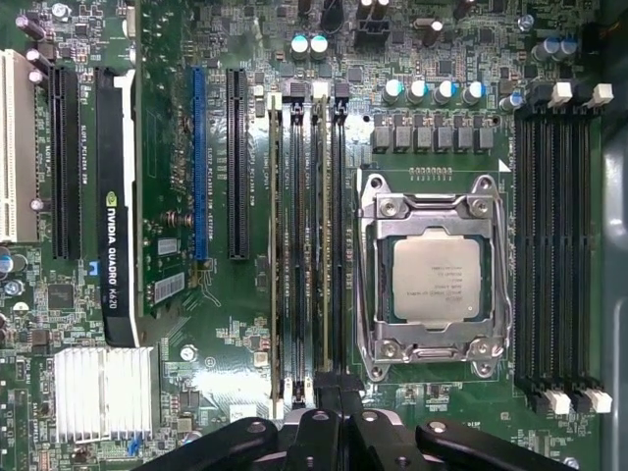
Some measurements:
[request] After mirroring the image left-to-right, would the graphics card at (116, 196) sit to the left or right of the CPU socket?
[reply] right
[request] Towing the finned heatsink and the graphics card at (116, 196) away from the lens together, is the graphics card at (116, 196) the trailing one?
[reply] yes
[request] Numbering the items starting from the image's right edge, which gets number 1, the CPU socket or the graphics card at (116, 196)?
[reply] the CPU socket
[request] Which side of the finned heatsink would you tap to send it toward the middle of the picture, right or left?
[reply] left
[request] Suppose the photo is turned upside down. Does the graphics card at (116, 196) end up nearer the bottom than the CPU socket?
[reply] yes
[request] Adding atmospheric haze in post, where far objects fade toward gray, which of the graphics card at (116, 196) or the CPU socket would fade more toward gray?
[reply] the CPU socket
